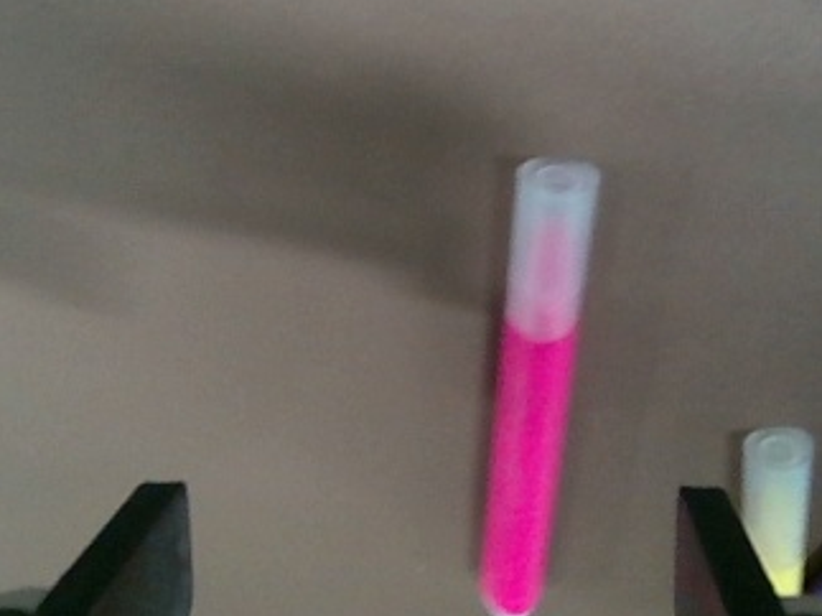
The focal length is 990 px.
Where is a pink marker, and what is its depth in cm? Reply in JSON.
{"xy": [535, 411], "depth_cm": 21.2}
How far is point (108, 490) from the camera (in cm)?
23.7
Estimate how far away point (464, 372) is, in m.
0.22
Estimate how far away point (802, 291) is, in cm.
20.3
